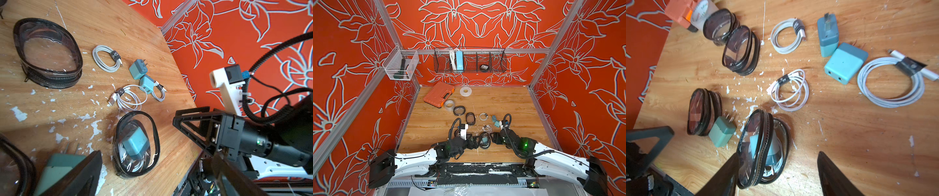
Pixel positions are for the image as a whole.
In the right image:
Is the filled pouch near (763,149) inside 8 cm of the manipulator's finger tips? Yes.
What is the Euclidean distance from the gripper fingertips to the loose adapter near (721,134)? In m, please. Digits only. 0.170
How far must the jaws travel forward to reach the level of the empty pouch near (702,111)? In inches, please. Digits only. 5.0
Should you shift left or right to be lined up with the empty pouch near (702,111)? left
